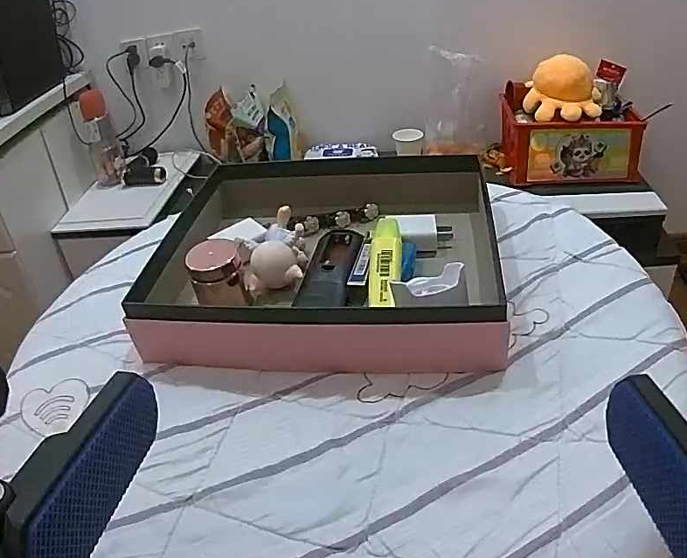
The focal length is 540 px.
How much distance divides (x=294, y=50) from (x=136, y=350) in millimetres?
1072

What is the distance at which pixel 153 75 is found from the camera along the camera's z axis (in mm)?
1338

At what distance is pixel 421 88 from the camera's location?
1.311 meters

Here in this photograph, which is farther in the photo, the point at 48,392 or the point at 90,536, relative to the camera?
the point at 48,392

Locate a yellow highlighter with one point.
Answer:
(385, 273)

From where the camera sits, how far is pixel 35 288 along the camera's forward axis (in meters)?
1.161

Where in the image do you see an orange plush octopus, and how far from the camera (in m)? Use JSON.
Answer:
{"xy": [561, 83], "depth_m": 1.088}

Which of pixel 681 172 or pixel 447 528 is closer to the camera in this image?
pixel 447 528

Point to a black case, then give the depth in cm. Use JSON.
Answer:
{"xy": [328, 280], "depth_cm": 44.6}

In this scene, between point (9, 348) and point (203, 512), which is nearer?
point (203, 512)

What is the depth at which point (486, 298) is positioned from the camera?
1.396 ft

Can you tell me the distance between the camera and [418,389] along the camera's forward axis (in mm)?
366

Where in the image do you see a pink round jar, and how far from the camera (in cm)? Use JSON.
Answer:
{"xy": [211, 271], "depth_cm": 41.7}

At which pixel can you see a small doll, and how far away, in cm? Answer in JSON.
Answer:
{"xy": [273, 262], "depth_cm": 45.0}

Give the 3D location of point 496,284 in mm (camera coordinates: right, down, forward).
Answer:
(109, 5, 376)

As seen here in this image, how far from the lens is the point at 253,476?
0.321m

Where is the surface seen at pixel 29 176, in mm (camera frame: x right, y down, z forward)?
(-764, -228, 1130)

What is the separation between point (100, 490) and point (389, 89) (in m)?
1.348

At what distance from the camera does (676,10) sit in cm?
109.5

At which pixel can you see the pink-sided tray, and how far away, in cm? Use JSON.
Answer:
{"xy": [319, 341], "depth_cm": 37.3}

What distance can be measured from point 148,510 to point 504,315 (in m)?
0.262

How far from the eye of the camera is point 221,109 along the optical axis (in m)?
1.306

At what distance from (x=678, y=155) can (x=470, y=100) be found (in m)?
0.682
